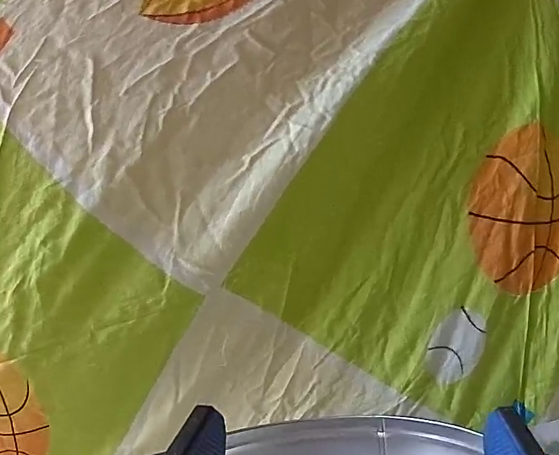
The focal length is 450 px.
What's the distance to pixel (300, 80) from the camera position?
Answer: Roughly 0.37m from the viewpoint.
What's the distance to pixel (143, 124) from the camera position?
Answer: Roughly 0.35m from the viewpoint.
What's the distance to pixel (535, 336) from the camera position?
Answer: Roughly 0.38m from the viewpoint.
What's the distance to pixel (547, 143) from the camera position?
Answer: Roughly 0.38m from the viewpoint.
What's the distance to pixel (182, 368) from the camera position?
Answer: Roughly 0.37m from the viewpoint.
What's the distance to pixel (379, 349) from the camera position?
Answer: Roughly 0.38m from the viewpoint.
